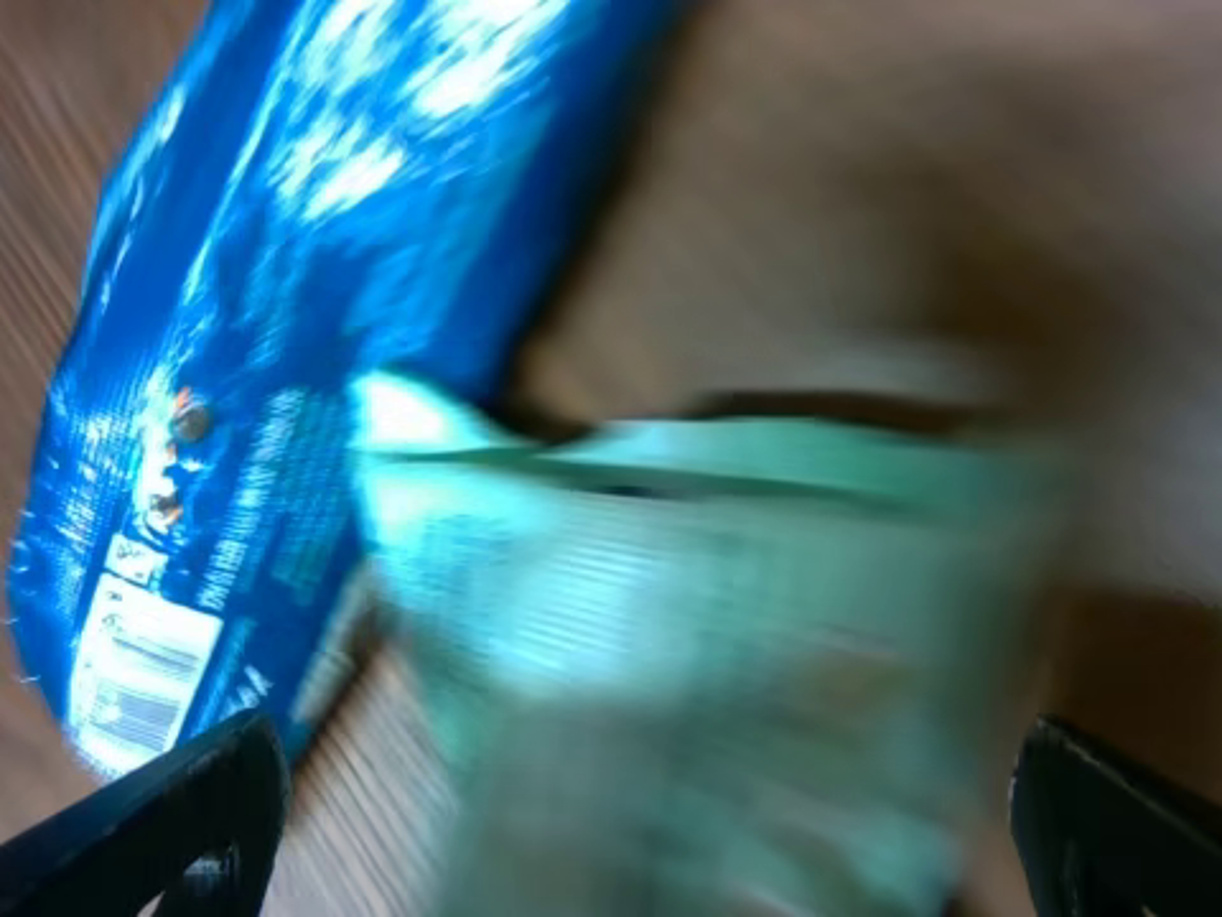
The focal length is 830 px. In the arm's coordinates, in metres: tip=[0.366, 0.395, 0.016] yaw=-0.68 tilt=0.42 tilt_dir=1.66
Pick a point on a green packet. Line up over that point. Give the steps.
Green packet: at (711, 599)
Going straight down, the gripper lands at: (694, 679)
Error right in the picture ≈ 0.002 m
Error up in the picture ≈ 0.012 m
Picture right, in the arm's axes = (cos(yaw), sin(yaw)) = (cos(-0.68), sin(-0.68)) = (0.778, -0.629)
Picture up, in the arm's axes = (-sin(yaw), cos(yaw)) = (0.629, 0.778)
Move = error right × picture right + error up × picture up = 0.002 × (0.778, -0.629) + 0.012 × (0.629, 0.778) = (0.009, 0.008) m
Goal = tip + move = (0.366, 0.395) + (0.009, 0.008) = (0.375, 0.403) m
Length of the move = √(0.009² + 0.008²) = 0.012 m
Lined up to begin with (within 0.02 m)? 0.012 < 0.02, so yes
